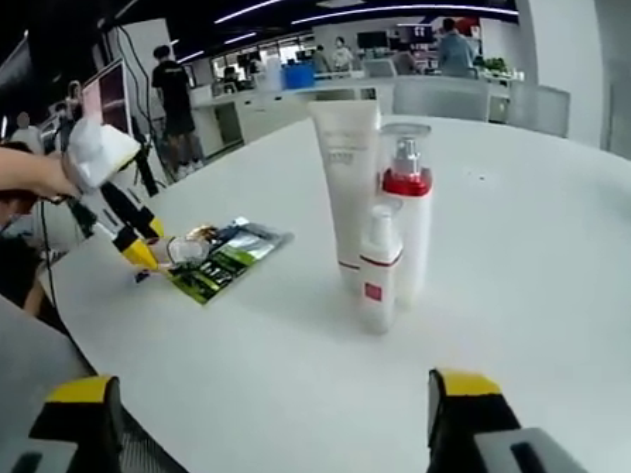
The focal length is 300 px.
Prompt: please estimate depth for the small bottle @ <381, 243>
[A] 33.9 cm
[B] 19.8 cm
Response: [B] 19.8 cm

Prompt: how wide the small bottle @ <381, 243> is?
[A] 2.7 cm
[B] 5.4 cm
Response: [A] 2.7 cm

